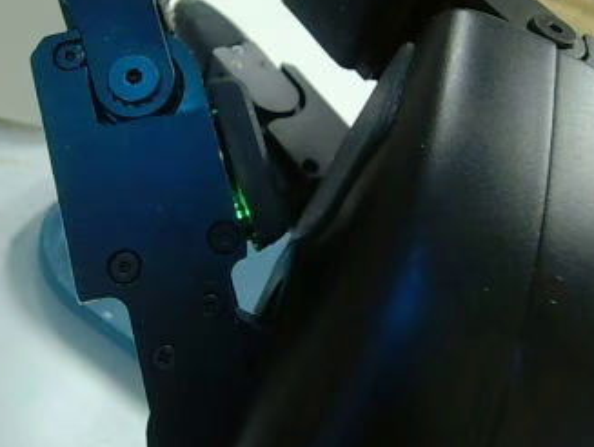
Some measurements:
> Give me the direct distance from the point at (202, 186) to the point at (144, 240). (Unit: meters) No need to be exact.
0.01 meters
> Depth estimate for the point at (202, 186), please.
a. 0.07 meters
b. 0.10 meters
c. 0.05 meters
a
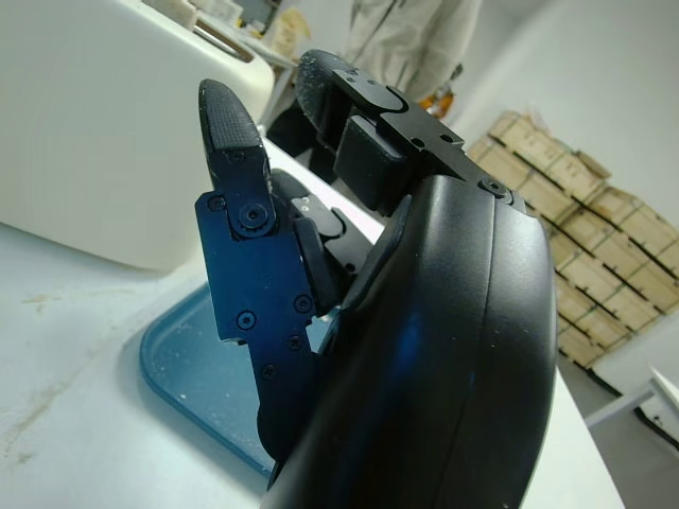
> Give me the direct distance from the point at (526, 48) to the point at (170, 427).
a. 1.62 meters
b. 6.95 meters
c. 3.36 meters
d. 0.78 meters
c
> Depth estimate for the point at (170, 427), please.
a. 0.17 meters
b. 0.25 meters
a
